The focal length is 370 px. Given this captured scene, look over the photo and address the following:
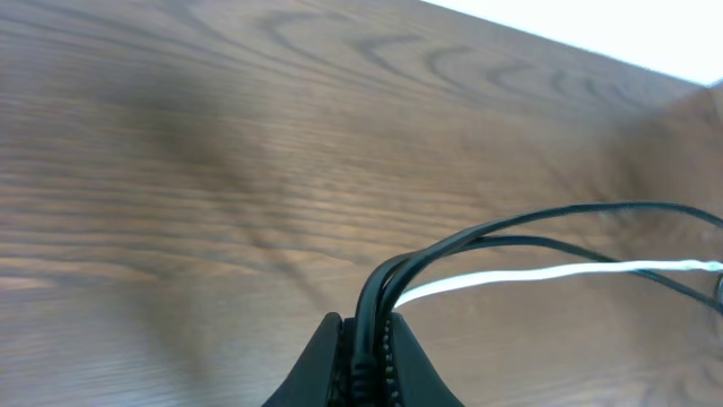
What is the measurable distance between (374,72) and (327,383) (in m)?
0.400

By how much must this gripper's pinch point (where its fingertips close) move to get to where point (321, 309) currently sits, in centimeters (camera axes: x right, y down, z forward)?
(-3.6, 5.7, 22.1)

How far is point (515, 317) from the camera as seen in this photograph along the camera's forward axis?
1.328 feet

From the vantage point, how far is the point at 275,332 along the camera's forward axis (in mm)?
295

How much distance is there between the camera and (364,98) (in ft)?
1.322

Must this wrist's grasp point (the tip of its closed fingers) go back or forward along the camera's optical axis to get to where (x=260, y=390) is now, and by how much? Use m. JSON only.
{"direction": "forward", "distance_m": 0.184}

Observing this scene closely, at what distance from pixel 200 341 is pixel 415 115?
0.315 metres

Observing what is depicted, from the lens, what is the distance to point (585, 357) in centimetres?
43.3

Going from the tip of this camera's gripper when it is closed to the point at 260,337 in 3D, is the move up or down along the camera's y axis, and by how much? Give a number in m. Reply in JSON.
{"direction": "down", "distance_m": 0.072}

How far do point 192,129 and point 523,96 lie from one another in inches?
17.47

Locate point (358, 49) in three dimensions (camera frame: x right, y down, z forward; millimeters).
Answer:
(-7, -177, 420)

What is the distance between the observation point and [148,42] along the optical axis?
1.049 ft

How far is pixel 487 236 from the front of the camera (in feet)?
1.351

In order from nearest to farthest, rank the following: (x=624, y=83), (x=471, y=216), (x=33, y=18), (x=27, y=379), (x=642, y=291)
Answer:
(x=27, y=379)
(x=33, y=18)
(x=471, y=216)
(x=642, y=291)
(x=624, y=83)

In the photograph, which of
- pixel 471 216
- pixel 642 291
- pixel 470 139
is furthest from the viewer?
pixel 642 291

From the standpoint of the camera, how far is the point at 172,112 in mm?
311

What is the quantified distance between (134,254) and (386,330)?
0.254m

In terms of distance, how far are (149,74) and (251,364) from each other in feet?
0.840

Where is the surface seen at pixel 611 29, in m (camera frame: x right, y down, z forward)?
(0.412, -0.290, 0.605)

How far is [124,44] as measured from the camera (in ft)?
1.019

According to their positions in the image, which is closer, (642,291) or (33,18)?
(33,18)

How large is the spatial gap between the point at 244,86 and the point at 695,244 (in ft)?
2.444

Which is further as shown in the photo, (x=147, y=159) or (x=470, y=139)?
(x=470, y=139)

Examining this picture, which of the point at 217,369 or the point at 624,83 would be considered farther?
the point at 624,83

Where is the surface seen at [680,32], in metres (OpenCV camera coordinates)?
(0.553, -0.300, 0.636)

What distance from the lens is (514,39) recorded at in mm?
560

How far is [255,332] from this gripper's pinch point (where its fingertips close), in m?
0.222
